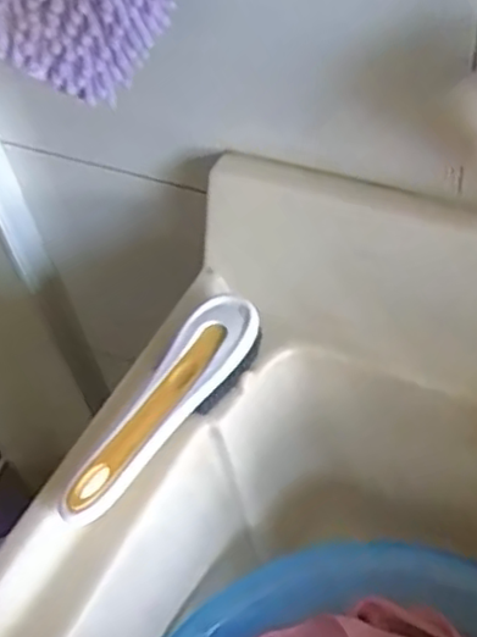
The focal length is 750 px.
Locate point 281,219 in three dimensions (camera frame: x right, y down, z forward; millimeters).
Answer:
(33, -75, 571)

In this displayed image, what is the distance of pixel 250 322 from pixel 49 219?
0.32m

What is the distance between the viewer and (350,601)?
1.781 ft

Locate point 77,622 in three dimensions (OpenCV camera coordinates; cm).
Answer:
(-9.5, 18.1, 45.2)

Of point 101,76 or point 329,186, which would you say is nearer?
point 101,76

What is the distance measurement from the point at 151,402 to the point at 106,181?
0.25 m

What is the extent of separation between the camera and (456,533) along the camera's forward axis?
1.901 ft

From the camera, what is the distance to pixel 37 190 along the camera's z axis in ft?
2.47

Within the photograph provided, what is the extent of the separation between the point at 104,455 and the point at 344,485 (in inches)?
8.95

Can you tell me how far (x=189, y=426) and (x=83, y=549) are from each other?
103 mm

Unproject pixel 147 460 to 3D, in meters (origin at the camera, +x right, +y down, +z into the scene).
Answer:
(-0.058, 0.091, 0.484)

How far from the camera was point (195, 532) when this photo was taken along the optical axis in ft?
1.77

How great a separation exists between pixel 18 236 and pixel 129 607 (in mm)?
458

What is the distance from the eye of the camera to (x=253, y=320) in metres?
0.53

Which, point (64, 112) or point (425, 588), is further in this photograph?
point (64, 112)

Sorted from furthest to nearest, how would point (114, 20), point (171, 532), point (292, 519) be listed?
point (292, 519)
point (171, 532)
point (114, 20)

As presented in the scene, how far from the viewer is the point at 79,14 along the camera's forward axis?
1.425 feet

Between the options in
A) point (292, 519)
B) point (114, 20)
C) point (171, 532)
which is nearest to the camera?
point (114, 20)

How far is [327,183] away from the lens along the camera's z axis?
0.55m

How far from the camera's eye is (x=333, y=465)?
0.61 m

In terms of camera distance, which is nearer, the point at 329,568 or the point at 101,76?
the point at 101,76

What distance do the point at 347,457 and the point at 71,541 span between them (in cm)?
24.0

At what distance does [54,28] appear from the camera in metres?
0.44
